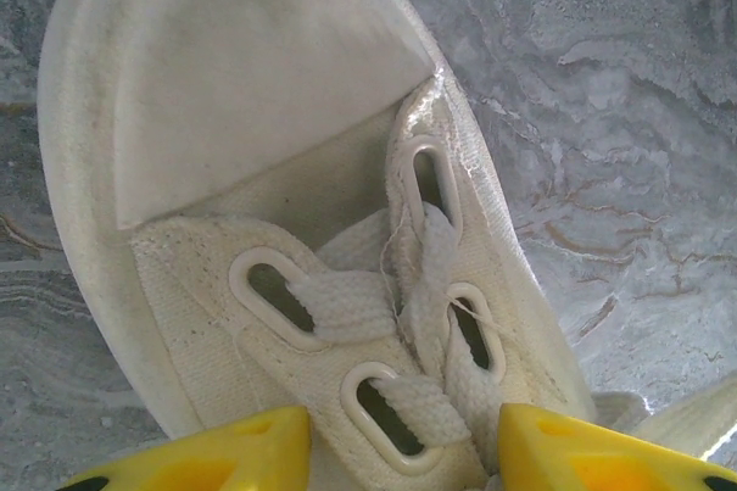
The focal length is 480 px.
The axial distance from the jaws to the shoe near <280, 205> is 1.6 cm.
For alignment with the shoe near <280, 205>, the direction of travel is left.
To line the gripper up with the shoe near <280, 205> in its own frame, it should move 2.3 cm to the left and 4.1 cm up.
